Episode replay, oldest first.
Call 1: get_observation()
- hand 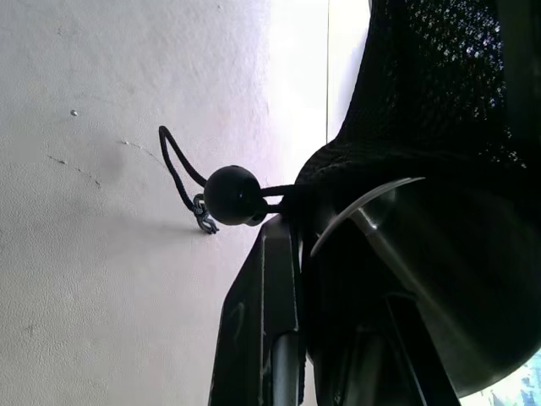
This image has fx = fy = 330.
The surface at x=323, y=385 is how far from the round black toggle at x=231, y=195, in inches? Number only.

2.2

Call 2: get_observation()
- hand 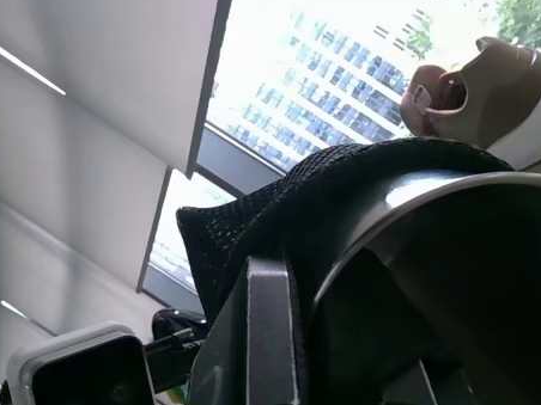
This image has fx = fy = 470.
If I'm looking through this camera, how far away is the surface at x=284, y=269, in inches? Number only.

3.0

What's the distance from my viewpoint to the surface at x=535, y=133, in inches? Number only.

19.2

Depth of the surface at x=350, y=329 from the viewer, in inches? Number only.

2.6

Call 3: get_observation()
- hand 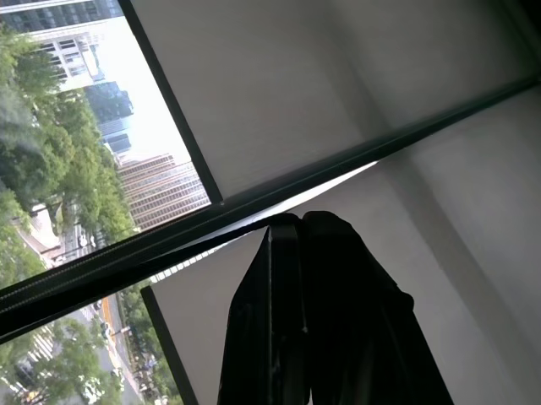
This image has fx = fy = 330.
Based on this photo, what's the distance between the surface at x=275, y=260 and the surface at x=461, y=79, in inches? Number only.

38.1

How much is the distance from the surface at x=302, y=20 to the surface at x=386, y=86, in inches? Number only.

10.0

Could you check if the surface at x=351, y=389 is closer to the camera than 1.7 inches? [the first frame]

no

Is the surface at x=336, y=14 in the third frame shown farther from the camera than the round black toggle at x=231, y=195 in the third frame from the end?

yes

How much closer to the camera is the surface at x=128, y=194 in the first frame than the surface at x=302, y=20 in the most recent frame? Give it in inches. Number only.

25.2

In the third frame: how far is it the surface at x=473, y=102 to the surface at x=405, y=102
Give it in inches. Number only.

7.3

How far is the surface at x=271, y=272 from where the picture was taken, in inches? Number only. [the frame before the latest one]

2.9

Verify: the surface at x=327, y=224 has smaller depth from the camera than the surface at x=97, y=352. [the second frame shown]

yes

